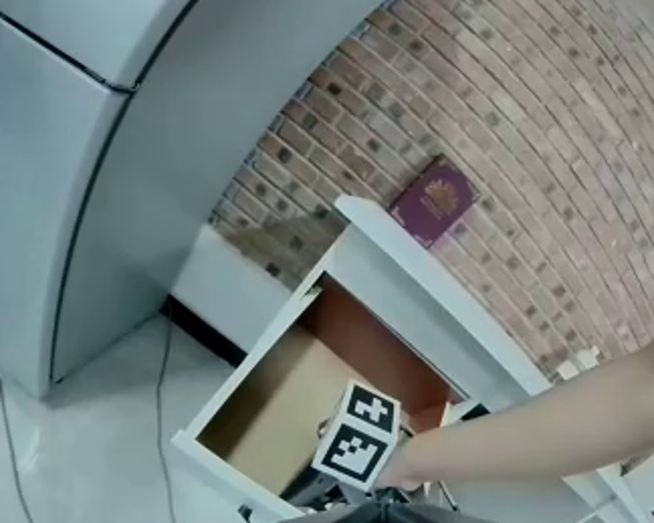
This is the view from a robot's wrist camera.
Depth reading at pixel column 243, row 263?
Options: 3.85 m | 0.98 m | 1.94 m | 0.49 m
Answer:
0.98 m
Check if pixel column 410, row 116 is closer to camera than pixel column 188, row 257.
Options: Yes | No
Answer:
Yes
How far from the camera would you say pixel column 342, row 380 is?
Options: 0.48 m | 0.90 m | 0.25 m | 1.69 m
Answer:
0.48 m
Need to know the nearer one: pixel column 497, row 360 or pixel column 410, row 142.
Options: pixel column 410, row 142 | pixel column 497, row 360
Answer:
pixel column 497, row 360
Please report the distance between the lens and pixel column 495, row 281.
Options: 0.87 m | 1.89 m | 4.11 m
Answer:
0.87 m
